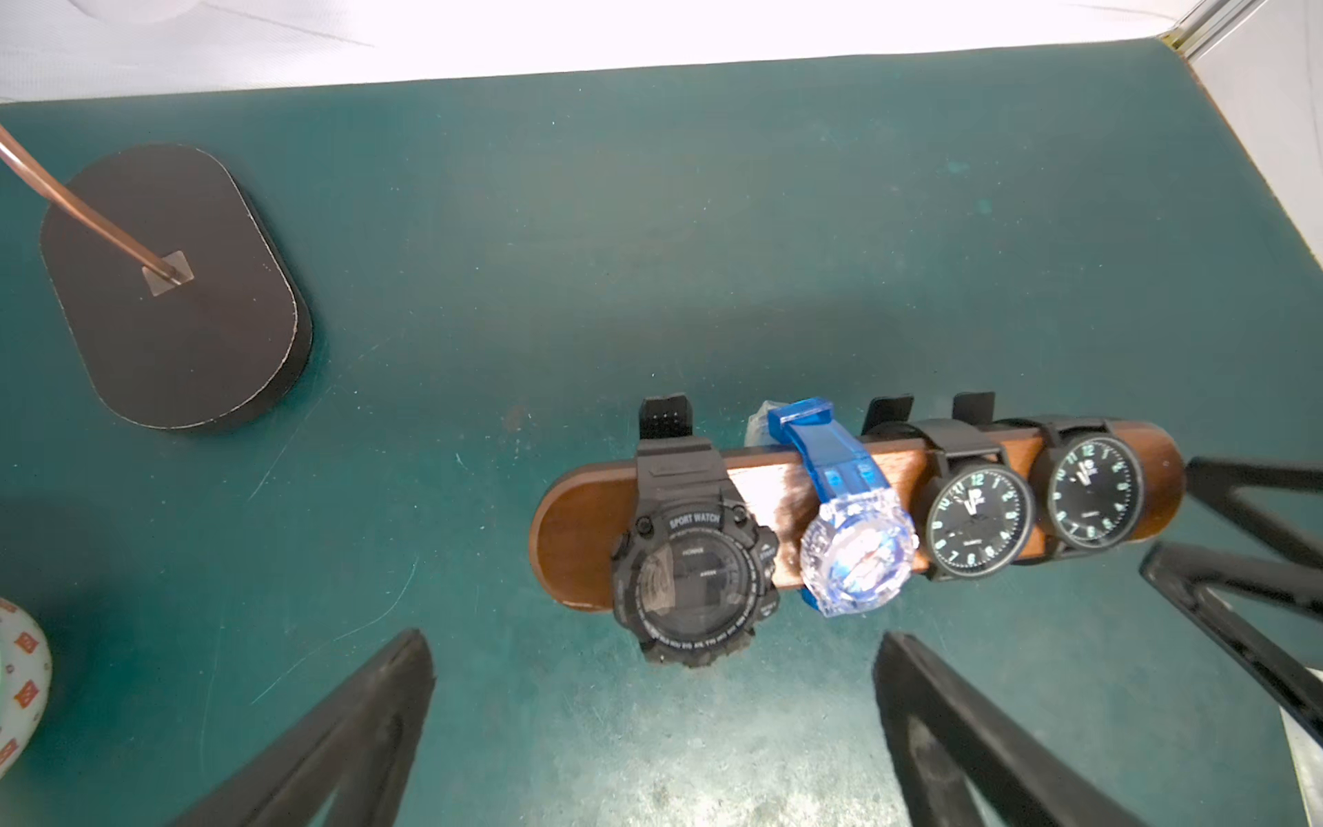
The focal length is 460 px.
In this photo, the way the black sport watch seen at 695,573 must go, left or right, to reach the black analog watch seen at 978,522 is right.
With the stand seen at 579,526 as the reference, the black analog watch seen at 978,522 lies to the right in the picture.
